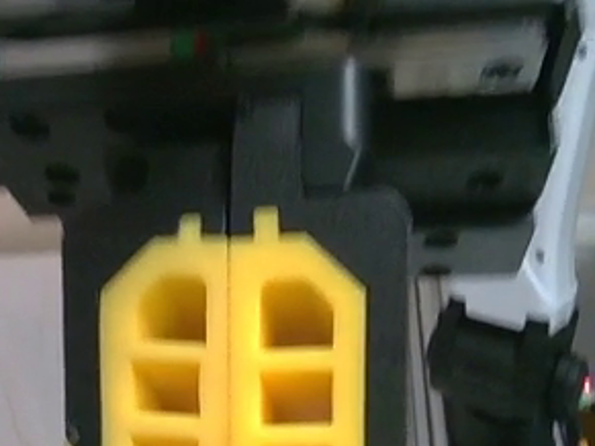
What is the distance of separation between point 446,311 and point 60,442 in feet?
1.089

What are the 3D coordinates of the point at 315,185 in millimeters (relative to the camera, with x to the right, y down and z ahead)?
(2, -5, 118)

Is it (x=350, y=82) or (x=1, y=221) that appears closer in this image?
(x=350, y=82)

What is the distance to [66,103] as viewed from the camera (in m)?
0.124

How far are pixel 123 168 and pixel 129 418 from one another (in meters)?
0.040

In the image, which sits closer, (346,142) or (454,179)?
(346,142)

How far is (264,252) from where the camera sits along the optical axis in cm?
11.6

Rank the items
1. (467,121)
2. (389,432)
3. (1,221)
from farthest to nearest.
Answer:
(1,221)
(467,121)
(389,432)

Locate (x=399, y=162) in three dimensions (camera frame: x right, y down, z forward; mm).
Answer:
(17, -10, 142)

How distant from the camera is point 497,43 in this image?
12.9 centimetres

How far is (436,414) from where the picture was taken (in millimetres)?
594

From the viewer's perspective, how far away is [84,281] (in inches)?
4.67

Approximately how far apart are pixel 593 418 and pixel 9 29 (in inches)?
23.47

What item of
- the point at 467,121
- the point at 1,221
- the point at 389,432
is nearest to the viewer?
the point at 389,432

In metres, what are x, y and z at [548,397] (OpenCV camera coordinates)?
(0.147, 0.105, 0.495)

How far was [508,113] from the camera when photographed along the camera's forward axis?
0.141 meters

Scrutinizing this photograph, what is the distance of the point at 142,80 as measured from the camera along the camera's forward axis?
0.412ft

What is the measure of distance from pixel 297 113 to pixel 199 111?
0.61 inches

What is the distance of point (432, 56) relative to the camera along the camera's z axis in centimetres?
13.0

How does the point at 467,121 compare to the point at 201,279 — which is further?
the point at 467,121

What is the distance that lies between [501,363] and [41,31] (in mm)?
428

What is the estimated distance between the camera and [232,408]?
113 millimetres

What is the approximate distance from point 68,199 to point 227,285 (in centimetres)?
4.2
